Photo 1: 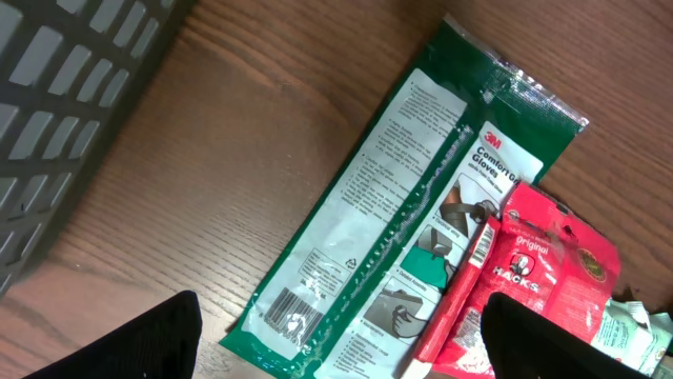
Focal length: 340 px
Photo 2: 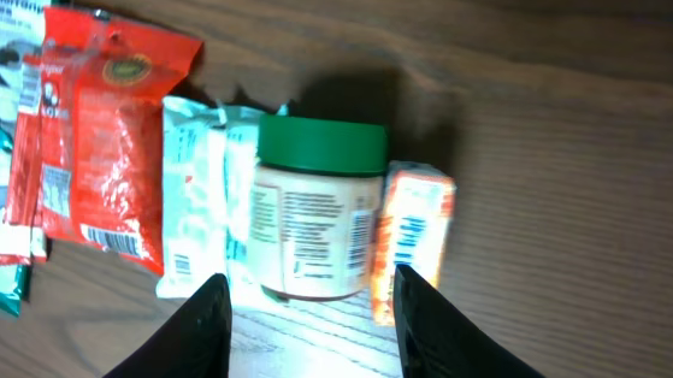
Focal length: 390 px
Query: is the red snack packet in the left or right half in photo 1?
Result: right
